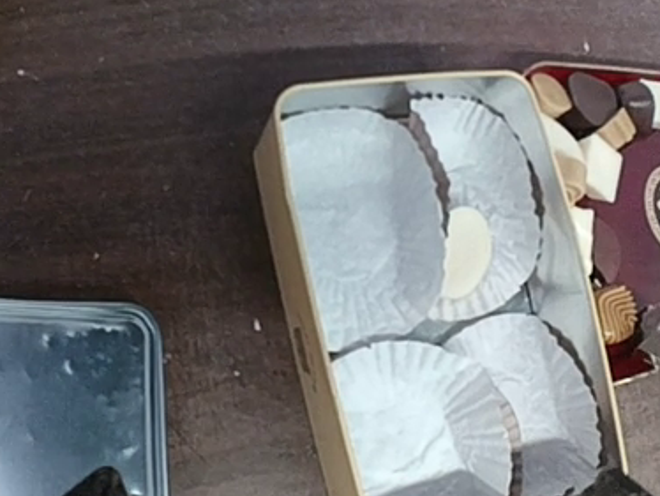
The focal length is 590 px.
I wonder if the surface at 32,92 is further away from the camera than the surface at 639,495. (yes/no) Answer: Yes.
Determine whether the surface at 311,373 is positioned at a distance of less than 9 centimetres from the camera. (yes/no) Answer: No.
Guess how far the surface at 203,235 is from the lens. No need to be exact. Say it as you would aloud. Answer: Twenty-four centimetres.
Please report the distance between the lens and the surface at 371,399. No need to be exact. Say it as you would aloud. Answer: Twenty-four centimetres.
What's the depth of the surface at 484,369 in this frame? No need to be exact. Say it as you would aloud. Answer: Twenty-four centimetres.
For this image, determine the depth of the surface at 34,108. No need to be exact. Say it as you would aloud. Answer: Twenty-three centimetres.
